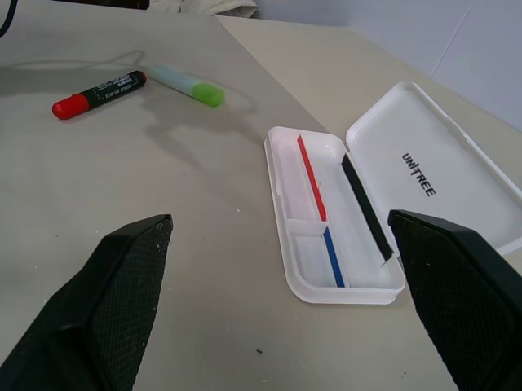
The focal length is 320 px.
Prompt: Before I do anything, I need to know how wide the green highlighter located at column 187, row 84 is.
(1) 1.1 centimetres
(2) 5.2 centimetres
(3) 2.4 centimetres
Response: (3) 2.4 centimetres

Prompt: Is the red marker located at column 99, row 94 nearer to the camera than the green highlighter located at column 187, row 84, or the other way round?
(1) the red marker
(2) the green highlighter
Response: (1) the red marker

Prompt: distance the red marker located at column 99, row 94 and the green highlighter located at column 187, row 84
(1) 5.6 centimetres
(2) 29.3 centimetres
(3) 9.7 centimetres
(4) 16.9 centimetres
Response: (3) 9.7 centimetres

